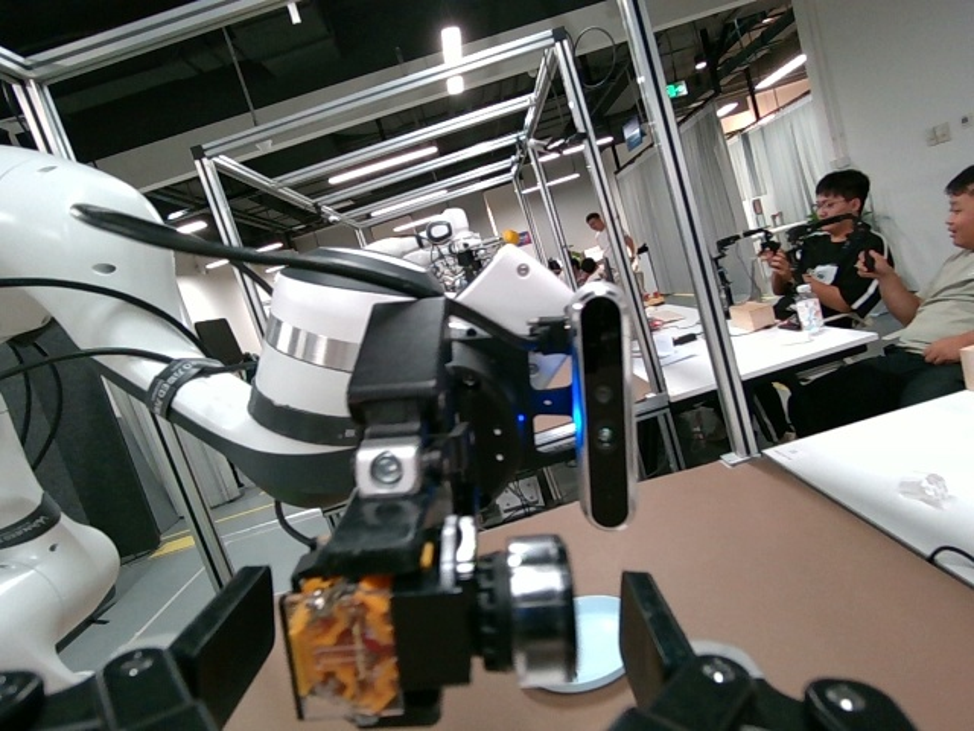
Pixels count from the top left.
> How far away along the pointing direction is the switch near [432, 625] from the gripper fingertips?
1.1 centimeters
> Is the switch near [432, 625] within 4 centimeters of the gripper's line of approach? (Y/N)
Y
